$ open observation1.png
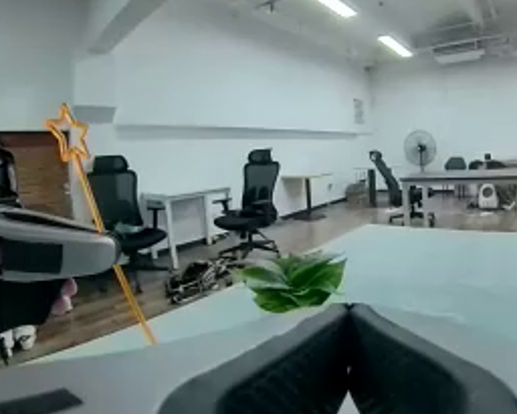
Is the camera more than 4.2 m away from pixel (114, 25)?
No.

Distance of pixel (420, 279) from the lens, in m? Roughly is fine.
0.6

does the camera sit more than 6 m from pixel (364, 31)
No.

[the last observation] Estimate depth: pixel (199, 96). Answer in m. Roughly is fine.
3.6

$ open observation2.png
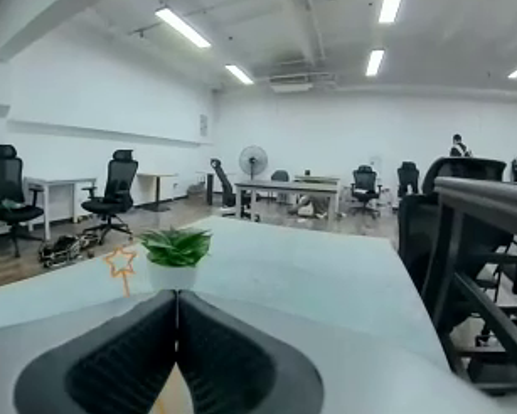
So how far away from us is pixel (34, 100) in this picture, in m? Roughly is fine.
2.1

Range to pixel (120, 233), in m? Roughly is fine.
3.0

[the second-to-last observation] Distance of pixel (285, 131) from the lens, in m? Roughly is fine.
4.6

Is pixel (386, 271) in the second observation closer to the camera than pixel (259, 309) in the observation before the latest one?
No.

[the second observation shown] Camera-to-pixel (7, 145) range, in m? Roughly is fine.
1.8

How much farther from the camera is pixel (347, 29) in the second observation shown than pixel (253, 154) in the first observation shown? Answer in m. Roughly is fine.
0.8

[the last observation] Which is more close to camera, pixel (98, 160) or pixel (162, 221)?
pixel (98, 160)

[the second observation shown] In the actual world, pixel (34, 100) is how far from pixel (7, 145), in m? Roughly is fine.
0.7

